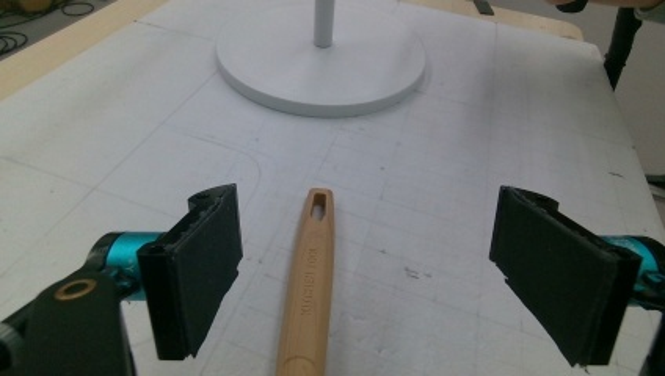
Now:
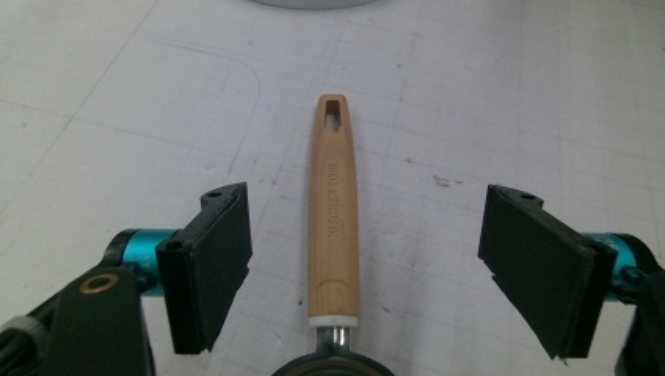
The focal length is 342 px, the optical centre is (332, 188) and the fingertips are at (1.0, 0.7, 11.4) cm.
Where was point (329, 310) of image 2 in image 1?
out of view
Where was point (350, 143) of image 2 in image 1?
[332, 232]
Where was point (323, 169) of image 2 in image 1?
[304, 253]
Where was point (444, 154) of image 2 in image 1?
[416, 248]
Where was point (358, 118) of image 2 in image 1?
[341, 210]
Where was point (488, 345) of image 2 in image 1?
out of view
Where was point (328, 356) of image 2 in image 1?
out of view
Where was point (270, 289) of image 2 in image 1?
[242, 362]
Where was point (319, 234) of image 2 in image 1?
[293, 311]
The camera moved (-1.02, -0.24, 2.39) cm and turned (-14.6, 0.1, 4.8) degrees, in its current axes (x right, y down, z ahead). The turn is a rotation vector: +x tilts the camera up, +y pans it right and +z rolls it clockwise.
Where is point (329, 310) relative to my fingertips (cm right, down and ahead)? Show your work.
Match in image 1: out of view, so can't triangulate
Estimated depth ≈ 13.6 cm
Right of the camera = (x − centre x) × depth / focal length = (329 − 332) × 13.6 / 342 = -0.1 cm
Down from the camera = (y − centre y) × depth / focal length = (310 − 188) × 13.6 / 342 = 4.9 cm
From the fingertips = (right, down, depth) − fingertips = (-0.1, 4.9, 13.6) − (1.0, 0.7, 11.4) = (-1.1, 4.2, 2.2) cm
Between the fingers? no
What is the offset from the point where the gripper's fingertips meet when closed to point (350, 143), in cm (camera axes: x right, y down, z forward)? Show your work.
Match in image 1: (332, 232)
Lens distortion: small
With the camera's turn undone = (332, 232) rotated by (14.6, -0.1, -4.8) degrees = (331, 144)
Disparity in x = 331 − 350 = -19 px
Pixels from centre = 331 − 332 = -1 px
Depth = (focal length × move right − pixels from centre × move ahead) / disparity = (342 × (-1.02) − (-1) × 2.39) / (-19) = (-348.84 − (-2.39)) / (-19) = -346.45 / (-19) = 18.2 cm
Right of the camera = (x − centre x) × depth / focal length = (350 − 332) × 18.2 / 342 = 1.0 cm
Down from the camera = (y − centre y) × depth / focal length = (143 − 188) × 18.2 / 342 = -2.4 cm
From the fingertips = (right, down, depth) − fingertips = (1.0, -2.4, 18.2) − (1.0, 0.7, 11.4) = (0.0, -3.1, 6.8) cm
Between the fingers? no
